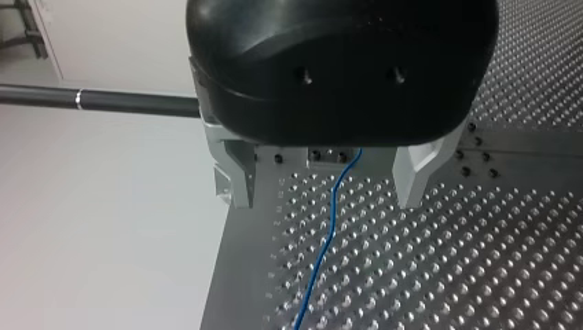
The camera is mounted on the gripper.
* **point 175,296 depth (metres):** 0.971
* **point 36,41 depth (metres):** 1.897
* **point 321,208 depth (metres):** 0.423
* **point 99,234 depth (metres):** 1.110
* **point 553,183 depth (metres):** 0.467
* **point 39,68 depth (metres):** 1.869
